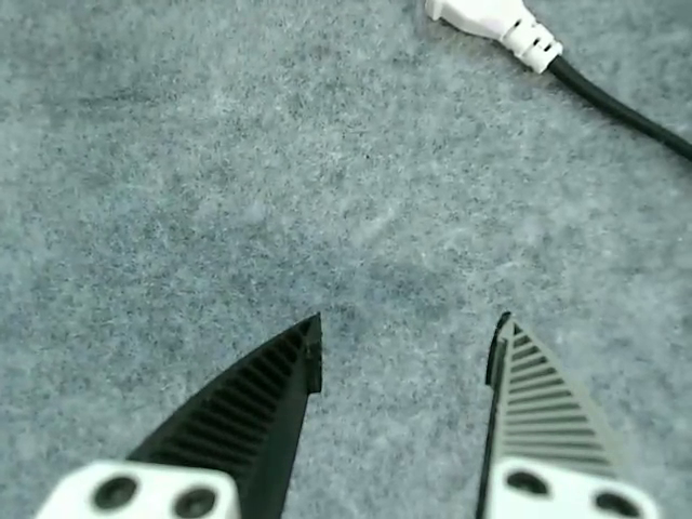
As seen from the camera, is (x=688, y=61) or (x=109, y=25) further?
(x=109, y=25)

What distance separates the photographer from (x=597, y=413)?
90 millimetres

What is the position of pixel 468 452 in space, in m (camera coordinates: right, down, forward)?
(0.035, 0.056, 0.141)

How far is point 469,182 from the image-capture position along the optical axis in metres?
0.142

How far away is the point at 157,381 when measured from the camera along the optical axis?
155 mm

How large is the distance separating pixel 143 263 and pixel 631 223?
146 mm

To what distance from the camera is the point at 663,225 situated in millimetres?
135

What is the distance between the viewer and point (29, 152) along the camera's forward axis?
16.5 centimetres

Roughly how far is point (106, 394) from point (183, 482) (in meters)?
0.099

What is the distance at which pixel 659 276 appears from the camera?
0.135 meters

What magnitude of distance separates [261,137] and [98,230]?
62mm

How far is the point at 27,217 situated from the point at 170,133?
5.7 centimetres

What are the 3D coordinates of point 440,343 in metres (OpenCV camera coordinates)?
(0.028, 0.025, 0.143)

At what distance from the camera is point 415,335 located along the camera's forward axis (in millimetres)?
144

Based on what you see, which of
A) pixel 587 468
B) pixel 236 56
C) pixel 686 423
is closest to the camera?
pixel 587 468

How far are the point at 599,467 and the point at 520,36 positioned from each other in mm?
111

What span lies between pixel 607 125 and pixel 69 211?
16.8cm

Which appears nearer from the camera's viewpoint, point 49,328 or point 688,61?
point 688,61

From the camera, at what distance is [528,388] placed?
9.8 cm

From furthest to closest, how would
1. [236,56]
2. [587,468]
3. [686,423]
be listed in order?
[236,56], [686,423], [587,468]

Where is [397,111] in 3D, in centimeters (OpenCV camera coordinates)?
(1.5, -4.4, 14.6)

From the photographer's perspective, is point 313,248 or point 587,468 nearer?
point 587,468

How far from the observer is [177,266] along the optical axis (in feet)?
0.510
